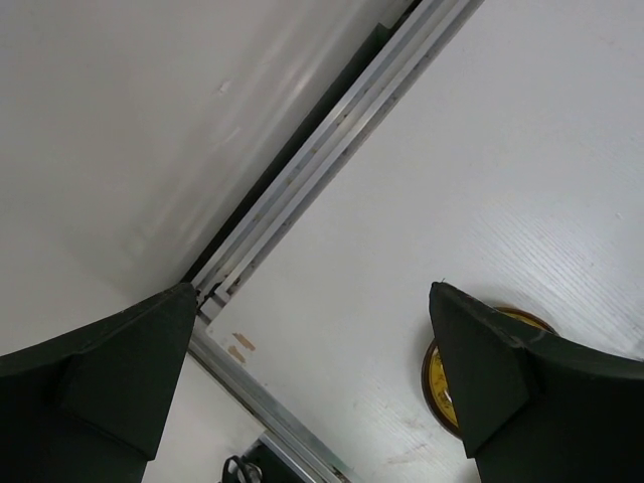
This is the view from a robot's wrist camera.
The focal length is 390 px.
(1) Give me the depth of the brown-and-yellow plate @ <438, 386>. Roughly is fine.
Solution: 42cm
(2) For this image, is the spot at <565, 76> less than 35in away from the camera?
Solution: yes
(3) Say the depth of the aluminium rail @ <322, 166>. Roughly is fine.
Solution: 45cm
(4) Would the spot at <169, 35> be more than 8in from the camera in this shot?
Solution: yes
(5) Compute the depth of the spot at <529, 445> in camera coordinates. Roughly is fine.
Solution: 8cm
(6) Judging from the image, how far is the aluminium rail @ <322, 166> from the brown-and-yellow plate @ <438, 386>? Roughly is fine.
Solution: 27cm
